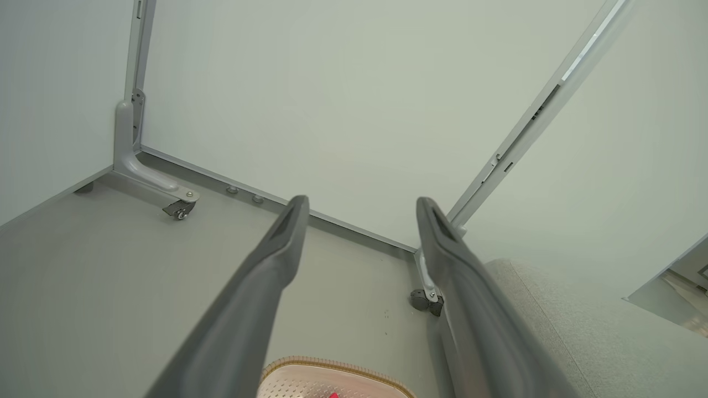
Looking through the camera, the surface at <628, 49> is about 65.1 cm away.
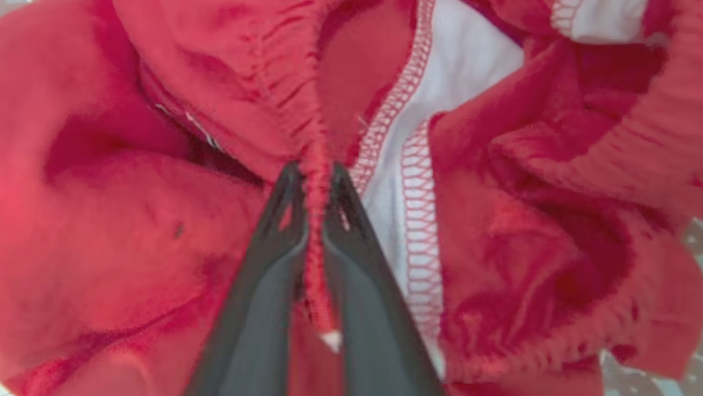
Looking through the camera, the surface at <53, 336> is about 9.4 cm away.
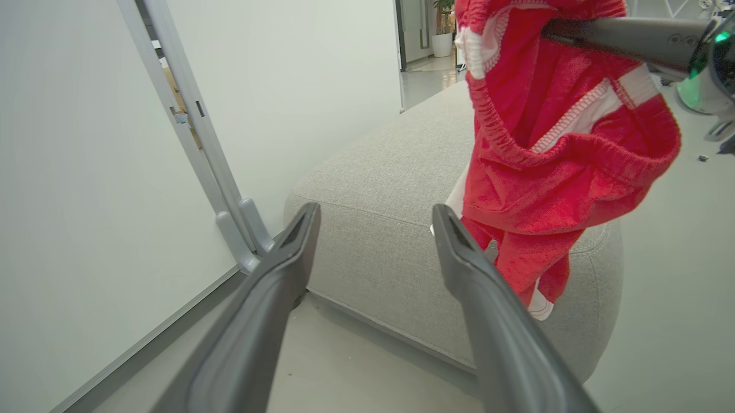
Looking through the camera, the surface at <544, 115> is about 17.2 cm away.
